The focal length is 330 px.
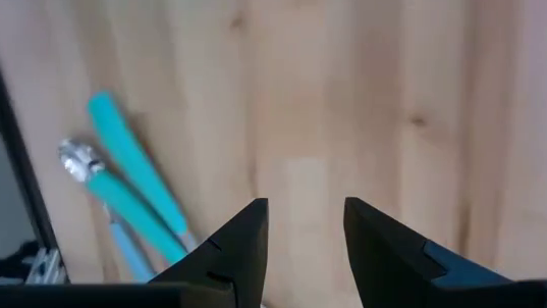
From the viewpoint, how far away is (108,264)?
0.896 ft

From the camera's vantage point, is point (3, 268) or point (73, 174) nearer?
point (73, 174)

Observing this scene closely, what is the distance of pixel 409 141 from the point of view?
192 millimetres

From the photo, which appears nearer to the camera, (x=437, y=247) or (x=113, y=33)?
(x=437, y=247)

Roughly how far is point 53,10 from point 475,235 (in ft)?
0.995

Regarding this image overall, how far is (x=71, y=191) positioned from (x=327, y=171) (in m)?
0.197

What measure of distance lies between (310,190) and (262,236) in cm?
13.4

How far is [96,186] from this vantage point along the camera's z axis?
9.33 inches

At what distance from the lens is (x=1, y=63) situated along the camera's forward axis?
0.240 m

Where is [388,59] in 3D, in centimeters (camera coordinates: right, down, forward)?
(6.4, -5.2, 18.3)

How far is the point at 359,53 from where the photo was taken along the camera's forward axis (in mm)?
186

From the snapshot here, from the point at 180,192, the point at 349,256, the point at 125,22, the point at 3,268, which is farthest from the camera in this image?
the point at 3,268

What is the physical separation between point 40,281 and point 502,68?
1.192 ft

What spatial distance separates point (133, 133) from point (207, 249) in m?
0.185

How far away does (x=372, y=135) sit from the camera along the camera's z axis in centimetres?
19.6

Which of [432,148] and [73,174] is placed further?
[73,174]

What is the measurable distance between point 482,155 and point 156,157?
0.678 feet

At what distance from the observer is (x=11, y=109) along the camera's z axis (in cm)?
25.0

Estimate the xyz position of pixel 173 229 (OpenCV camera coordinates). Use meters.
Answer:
(-0.070, 0.054, 0.237)

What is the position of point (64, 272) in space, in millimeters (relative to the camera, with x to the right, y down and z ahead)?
(-179, 102, 286)

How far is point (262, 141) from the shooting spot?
0.213 metres

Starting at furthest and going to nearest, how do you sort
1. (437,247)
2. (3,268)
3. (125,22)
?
1. (3,268)
2. (125,22)
3. (437,247)

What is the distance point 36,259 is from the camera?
282 mm
